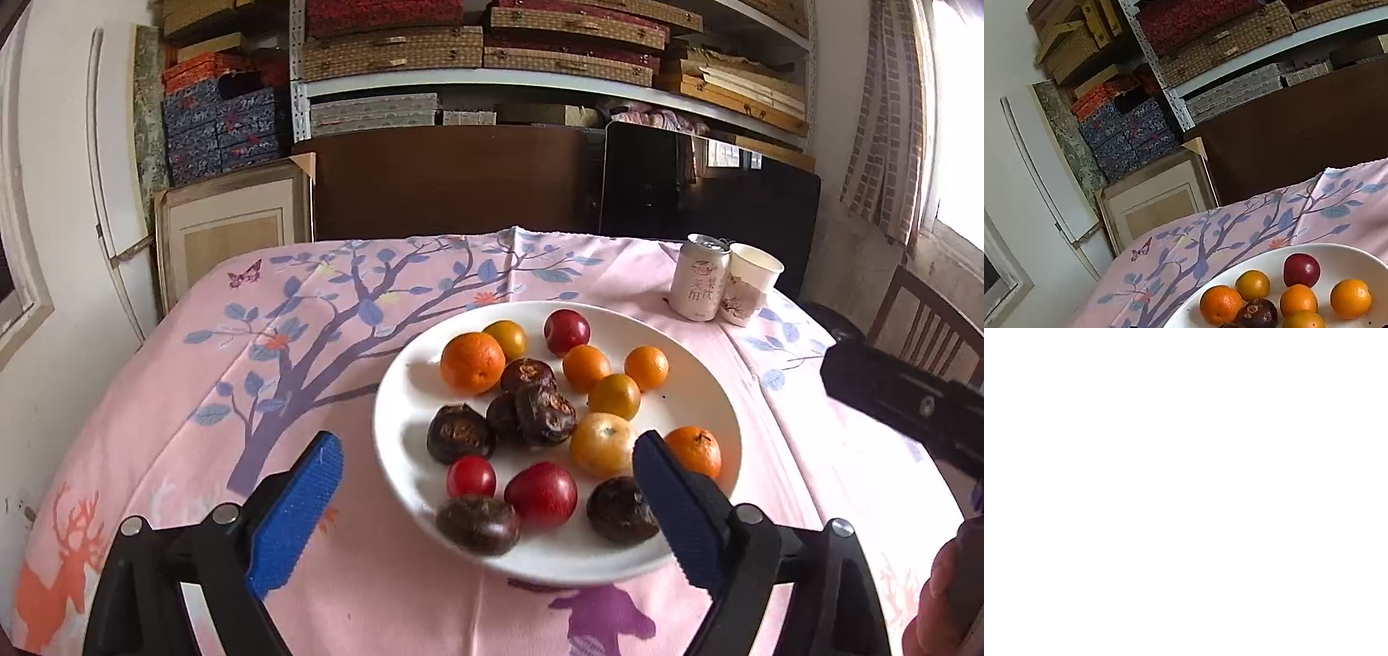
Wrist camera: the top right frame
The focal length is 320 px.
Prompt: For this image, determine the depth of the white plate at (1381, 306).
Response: The depth is 0.216 meters.

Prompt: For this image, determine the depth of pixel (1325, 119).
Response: The depth is 1.040 meters.

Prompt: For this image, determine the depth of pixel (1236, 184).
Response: The depth is 1.264 meters.

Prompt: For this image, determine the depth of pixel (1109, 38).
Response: The depth is 1.441 meters.

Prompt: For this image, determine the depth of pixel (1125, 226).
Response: The depth is 1.528 meters.

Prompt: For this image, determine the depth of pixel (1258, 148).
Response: The depth is 1.190 meters.

